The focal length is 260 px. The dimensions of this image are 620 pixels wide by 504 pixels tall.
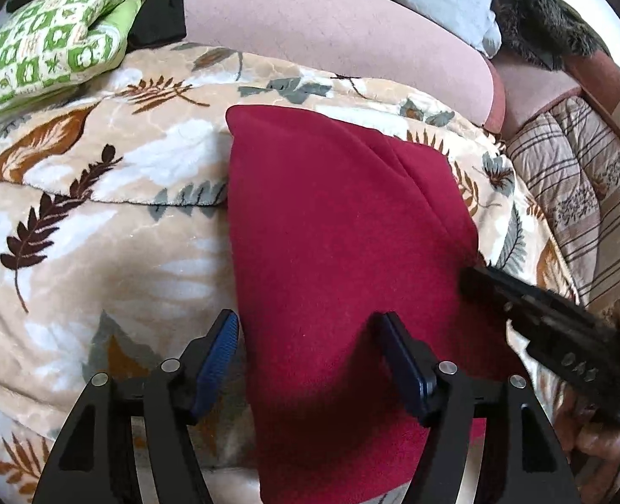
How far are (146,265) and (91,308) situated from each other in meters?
0.051

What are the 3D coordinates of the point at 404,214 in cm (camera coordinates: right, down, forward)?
(5.6, -2.3, 14.8)

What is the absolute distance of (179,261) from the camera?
0.159 m

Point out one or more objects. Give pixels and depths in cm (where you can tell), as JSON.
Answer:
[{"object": "leaf-print blanket", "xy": [99, 239], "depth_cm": 14.5}, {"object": "striped quilt", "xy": [572, 187]}, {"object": "dark red garment", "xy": [336, 247], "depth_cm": 12.8}, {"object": "folded green-and-white checked cloth", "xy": [44, 48]}, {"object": "pink cushion", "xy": [332, 32], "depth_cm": 29.7}]

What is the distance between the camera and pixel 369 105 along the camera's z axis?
35.8 cm

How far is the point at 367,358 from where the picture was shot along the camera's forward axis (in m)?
0.107

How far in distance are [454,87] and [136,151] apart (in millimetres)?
525

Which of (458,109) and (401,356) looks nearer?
(401,356)

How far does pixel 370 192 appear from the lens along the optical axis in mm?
149

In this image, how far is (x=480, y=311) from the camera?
0.132 metres

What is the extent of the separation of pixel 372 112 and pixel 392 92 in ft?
0.393

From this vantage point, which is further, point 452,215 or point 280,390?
point 452,215

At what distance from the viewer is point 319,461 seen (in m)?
0.084

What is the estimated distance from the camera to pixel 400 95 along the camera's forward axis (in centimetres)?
35.5

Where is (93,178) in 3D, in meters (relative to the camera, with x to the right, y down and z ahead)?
(-0.184, -0.063, 0.158)

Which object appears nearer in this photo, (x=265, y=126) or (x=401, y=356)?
(x=401, y=356)

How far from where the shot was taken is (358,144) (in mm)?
165

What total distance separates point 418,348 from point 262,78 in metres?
0.383
